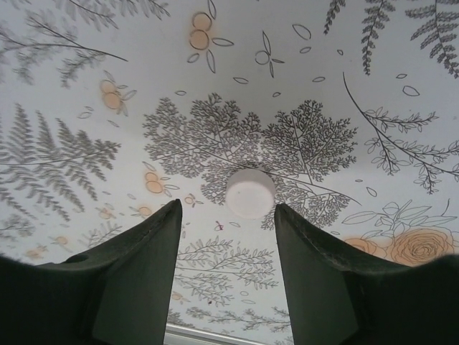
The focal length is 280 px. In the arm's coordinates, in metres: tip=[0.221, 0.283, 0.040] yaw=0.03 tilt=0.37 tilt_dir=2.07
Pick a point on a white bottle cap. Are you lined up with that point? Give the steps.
White bottle cap: pixel (252, 192)
Going straight down, the gripper lands at: (233, 188)
Offset right in the image: about 0.011 m
Offset up in the image: about -0.001 m
Image right, in the arm's axes = (cos(yaw), sin(yaw)) = (cos(0.03), sin(0.03)) = (1.000, 0.030)
Image up, in the arm's axes = (-sin(yaw), cos(yaw)) = (-0.030, 1.000)
Move = offset right * image right + offset up * image up = 0.011 * (1.000, 0.030) + (-0.001) * (-0.030, 1.000) = (0.011, -0.001) m
Goal = tip + move = (0.221, 0.283) + (0.011, -0.001) = (0.232, 0.282) m
Distance to move = sqrt(0.011^2 + (-0.001)^2) = 0.011 m
Lined up (within 0.02 m)? 0.011 < 0.02, so yes
